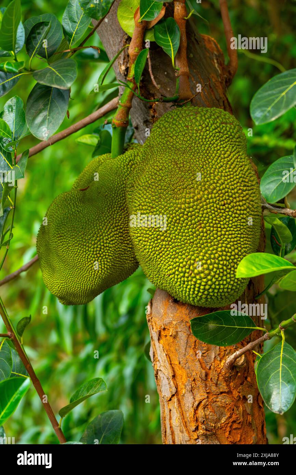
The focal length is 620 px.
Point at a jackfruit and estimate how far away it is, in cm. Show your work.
Pixel: (195, 206)
Edge pixels: (193, 108), (197, 304)
Size in the image = sqrt((197 - 193)**2 + (304 - 108)**2) = 196 px
Actual size ~ 35.4 cm
Depth = focal length * actual size / size in the image = 620 * 35.4 / 196 = 112.0 cm
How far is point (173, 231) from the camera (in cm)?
111.3
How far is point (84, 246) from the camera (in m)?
1.246
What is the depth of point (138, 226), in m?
1.181
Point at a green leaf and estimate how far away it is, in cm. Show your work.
Pixel: (222, 327)
Edge pixels: (191, 329), (256, 326)
Size in the image = sqrt((256 - 191)**2 + (329 - 326)**2) = 65 px
Actual size ~ 11.4 cm
Depth = focal length * actual size / size in the image = 620 * 11.4 / 65 = 108.7 cm
